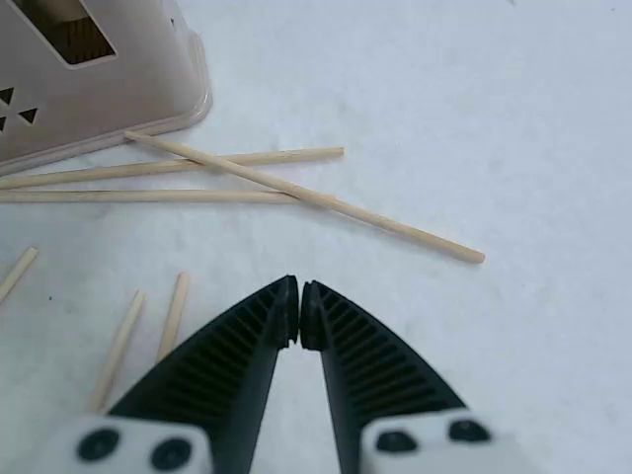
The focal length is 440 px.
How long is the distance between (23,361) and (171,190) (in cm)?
10.6

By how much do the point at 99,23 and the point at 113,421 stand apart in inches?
6.60

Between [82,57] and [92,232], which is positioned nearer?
[82,57]

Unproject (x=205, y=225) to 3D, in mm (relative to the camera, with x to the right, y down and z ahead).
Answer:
(-61, -6, 226)

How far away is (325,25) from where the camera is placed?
0.882 ft

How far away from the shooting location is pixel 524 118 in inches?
9.08

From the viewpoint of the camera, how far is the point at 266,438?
18.6 cm

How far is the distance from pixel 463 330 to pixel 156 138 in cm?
18.6

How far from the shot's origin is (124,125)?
23.8 centimetres

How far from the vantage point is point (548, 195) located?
0.213m

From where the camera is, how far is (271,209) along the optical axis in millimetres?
226

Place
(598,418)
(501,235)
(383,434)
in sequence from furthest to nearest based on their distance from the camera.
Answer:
(501,235)
(598,418)
(383,434)

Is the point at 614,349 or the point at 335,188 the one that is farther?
the point at 335,188

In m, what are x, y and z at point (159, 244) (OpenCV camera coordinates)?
(-0.084, 0.004, 0.224)

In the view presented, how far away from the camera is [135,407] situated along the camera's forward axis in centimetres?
8.4

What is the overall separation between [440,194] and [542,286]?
0.062m

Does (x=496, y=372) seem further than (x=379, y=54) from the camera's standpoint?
No

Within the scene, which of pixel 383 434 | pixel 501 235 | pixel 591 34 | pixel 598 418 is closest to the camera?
pixel 383 434

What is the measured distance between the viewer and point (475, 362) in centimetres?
18.9

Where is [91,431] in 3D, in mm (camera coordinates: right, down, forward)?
(-38, 32, 73)

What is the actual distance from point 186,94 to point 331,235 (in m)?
0.106

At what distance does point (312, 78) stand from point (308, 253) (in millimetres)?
106

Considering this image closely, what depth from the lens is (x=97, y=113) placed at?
8.87 inches
